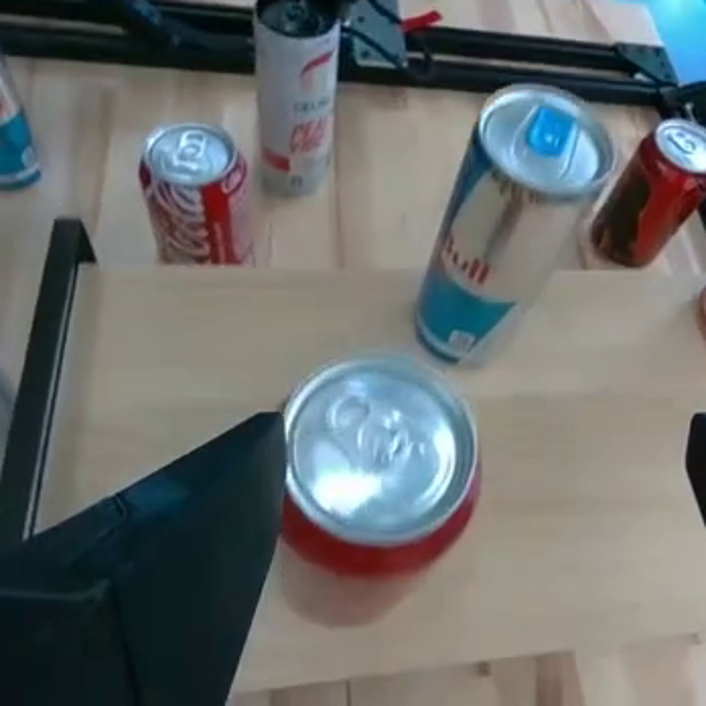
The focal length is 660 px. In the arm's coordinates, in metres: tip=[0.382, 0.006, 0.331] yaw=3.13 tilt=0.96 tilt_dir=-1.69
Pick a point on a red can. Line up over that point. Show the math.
Red can: pixel (376, 467)
Where the gripper would land: (429, 573)
Offset right in the image: about -0.017 m
Offset up in the image: about 0.024 m
Image right, in the arm's axes = (cos(yaw), sin(yaw)) = (cos(3.13), sin(3.13)) = (-1.000, 0.012)
Image up, in the arm's axes = (-sin(yaw), cos(yaw)) = (-0.012, -1.000)
Move = offset right * image right + offset up * image up = -0.017 * (-1.000, 0.012) + 0.024 * (-0.012, -1.000) = (0.017, -0.024) m
New position = tip + move = (0.382, 0.006) + (0.017, -0.024) = (0.399, -0.018) m
Length of the move = sqrt(0.017^2 + (-0.024)^2) = 0.029 m
Lined up to begin with (within 0.02 m)? 0.029 >= 0.02, so no
